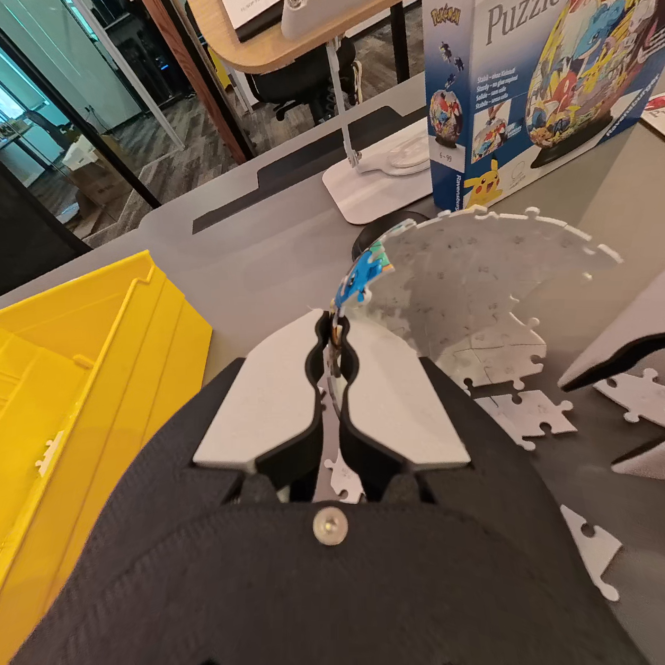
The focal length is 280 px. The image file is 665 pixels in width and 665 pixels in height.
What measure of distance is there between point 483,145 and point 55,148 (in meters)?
6.195

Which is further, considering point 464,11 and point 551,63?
point 551,63

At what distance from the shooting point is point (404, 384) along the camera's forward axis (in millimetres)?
83

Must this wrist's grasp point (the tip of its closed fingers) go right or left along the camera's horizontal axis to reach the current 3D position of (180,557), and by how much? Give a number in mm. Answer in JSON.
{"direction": "left", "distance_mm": 25}

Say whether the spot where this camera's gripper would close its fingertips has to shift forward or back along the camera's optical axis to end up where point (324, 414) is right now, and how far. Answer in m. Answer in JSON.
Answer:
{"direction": "forward", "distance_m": 0.072}

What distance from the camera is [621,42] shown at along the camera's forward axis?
20.6cm

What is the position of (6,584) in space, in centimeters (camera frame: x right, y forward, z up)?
(-13.4, 11.5, -10.4)

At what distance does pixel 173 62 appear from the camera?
426.5cm

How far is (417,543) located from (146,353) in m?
0.229

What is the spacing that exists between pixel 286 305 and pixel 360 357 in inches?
8.37

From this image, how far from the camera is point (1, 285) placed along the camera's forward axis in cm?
87.8

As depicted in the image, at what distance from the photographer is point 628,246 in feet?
0.677

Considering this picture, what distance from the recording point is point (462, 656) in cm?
3.7

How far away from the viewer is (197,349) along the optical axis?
27.7 centimetres

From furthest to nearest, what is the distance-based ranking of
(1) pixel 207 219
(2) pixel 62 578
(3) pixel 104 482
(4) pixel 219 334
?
1. (1) pixel 207 219
2. (4) pixel 219 334
3. (3) pixel 104 482
4. (2) pixel 62 578

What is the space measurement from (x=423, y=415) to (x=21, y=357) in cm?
42.0

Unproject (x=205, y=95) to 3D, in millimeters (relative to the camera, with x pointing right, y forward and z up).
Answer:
(-926, 2029, 1727)

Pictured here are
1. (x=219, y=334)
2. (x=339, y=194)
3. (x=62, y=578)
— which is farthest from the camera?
(x=339, y=194)

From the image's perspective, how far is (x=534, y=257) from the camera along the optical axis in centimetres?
14.5

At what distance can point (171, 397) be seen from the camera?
22.9 centimetres

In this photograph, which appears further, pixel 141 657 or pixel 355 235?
pixel 355 235

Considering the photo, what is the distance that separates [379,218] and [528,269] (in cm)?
18.2

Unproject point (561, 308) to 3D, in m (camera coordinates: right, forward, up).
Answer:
(0.162, 0.198, 0.017)

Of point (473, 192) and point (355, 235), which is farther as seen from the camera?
point (355, 235)

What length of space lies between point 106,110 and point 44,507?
680.1cm

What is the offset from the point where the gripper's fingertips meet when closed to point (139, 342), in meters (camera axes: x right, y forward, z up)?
(-0.144, 0.065, -0.017)

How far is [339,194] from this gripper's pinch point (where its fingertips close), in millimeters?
289
